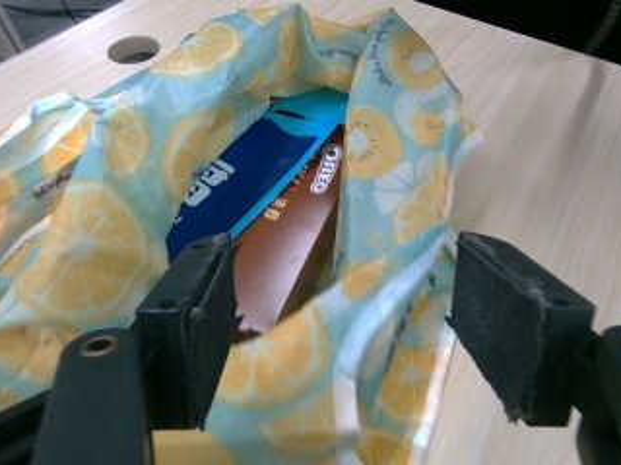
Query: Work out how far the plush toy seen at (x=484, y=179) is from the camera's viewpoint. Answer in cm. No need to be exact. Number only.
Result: no plush toy in this image
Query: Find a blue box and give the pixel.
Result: (x=241, y=179)
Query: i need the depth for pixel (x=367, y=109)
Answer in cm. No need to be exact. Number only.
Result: 23
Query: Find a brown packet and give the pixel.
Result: (x=290, y=256)
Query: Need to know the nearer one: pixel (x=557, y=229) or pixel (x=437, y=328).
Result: pixel (x=437, y=328)
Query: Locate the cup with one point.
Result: no cup in this image
